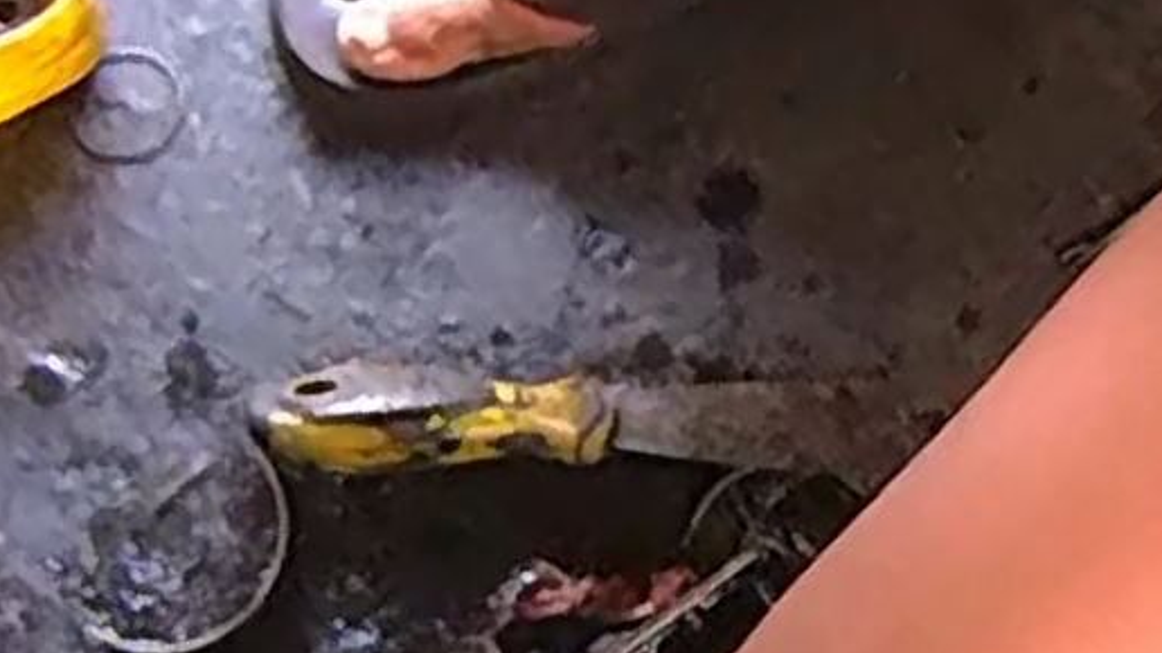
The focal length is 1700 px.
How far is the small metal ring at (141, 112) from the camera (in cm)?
57.5
